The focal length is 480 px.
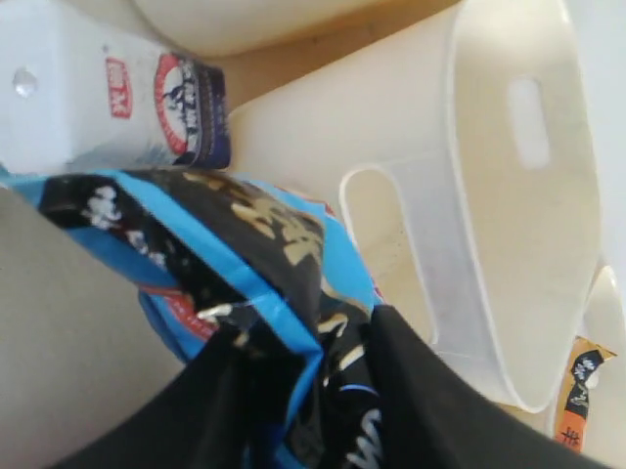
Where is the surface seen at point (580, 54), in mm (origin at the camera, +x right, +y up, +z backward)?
(193, 116, -351)

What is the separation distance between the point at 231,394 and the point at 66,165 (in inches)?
3.55

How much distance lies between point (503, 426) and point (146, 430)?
0.047 meters

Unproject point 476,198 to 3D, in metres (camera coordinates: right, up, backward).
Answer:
(0.137, 0.014, -0.403)

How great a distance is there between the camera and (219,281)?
82 mm

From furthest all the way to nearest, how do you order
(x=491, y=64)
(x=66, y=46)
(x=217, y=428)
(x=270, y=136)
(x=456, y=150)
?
(x=491, y=64), (x=270, y=136), (x=456, y=150), (x=66, y=46), (x=217, y=428)

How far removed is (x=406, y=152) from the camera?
172mm

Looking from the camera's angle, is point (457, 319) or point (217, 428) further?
point (457, 319)

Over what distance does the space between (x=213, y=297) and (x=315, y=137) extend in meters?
0.129

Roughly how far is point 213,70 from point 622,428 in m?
0.421

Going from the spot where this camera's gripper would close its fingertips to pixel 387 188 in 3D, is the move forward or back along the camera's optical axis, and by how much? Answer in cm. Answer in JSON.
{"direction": "forward", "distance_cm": 6.4}

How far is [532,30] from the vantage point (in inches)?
13.49

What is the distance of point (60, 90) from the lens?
131 millimetres

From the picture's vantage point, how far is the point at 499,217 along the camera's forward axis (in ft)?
1.268

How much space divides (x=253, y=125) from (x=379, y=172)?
2.89 inches

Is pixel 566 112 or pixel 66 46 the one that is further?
pixel 566 112

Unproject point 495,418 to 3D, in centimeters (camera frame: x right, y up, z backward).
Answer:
(2.5, -2.8, -6.7)

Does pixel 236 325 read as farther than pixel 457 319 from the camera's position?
No

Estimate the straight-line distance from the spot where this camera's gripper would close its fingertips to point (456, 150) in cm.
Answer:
8.3

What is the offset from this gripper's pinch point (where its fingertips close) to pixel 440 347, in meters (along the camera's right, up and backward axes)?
(0.051, -0.020, -0.071)

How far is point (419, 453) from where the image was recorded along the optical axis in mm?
62

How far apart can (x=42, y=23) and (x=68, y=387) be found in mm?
149

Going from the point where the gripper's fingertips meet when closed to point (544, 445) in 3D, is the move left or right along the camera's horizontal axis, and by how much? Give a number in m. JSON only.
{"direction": "right", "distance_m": 0.030}

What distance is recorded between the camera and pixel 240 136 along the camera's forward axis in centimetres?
23.3

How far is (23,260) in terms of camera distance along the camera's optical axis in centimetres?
19.8

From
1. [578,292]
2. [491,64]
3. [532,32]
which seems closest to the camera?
[578,292]

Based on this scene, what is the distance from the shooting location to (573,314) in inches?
10.93
